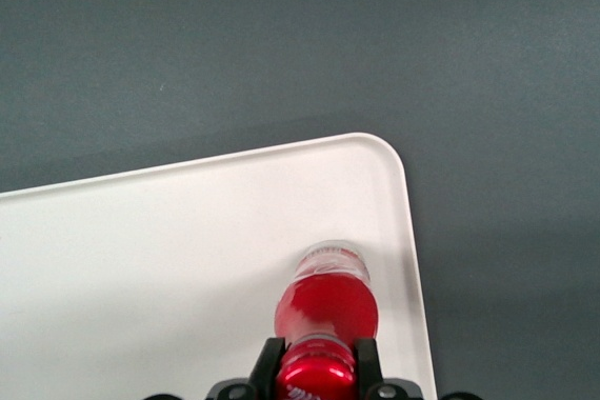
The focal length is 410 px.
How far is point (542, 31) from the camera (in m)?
0.267
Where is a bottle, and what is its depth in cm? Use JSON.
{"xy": [326, 310], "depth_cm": 15.9}
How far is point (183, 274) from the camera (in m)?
0.285
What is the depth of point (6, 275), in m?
0.283
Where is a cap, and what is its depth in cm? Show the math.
Position in the image: (317, 388)
Endpoints: (276, 387), (356, 387)
Size in pixels = 356 − 276 = 80 px
Physical size ≈ 2.4 cm
Depth = focal length × physical size / size in pixels = 410 × 2.4 / 80 = 12.3 cm
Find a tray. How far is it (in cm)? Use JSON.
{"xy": [145, 278], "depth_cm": 28.5}
